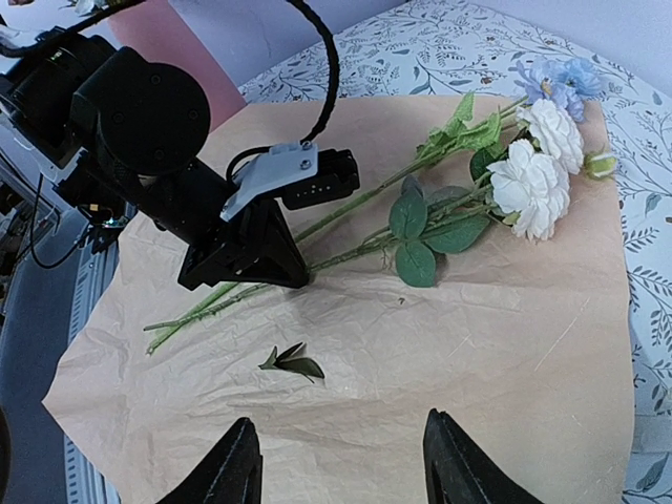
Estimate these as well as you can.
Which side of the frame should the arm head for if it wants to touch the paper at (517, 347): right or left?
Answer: right
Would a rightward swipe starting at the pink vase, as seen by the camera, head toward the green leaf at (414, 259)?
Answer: yes
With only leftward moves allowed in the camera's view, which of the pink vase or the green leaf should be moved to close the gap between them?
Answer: the green leaf
